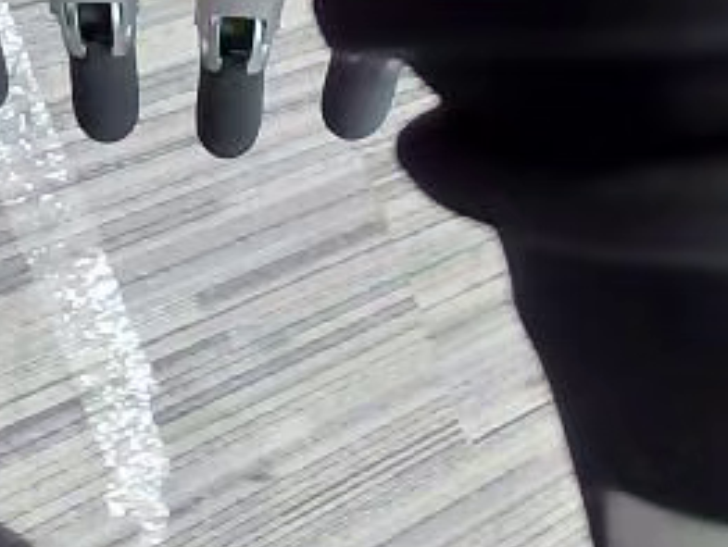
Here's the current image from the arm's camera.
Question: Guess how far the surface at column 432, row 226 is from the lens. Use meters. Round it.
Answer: 0.70 meters

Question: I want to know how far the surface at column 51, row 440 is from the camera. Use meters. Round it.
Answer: 0.56 meters

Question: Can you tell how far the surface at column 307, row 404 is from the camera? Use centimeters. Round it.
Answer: 65 centimeters

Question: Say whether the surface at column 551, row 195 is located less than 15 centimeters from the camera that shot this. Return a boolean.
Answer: True

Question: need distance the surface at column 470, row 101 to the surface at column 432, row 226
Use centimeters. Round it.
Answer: 63 centimeters

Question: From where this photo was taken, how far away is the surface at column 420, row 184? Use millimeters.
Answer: 79 millimeters

